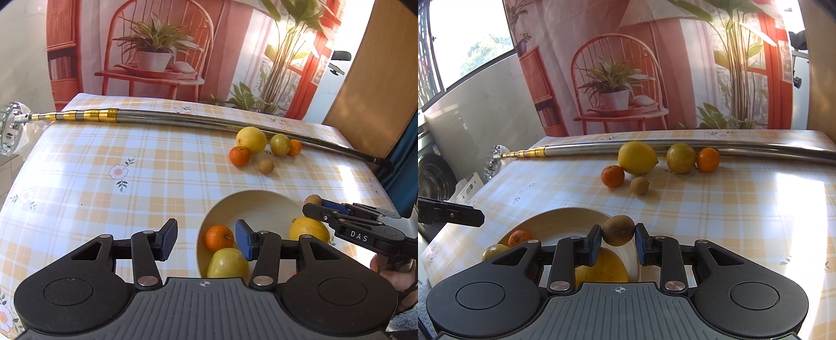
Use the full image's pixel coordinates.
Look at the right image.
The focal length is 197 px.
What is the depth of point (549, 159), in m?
0.481
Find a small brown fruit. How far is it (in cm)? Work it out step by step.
Pixel: (618, 230)
Opposite edges: (618, 215), (618, 246)
Apparent span = 246 - 215 = 31 px
True span: about 2.3 cm
Distance from the camera = focal length * true span / apparent span = 197 * 2.3 / 31 = 14.6 cm
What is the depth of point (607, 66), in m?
0.702
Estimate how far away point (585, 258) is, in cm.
9.7
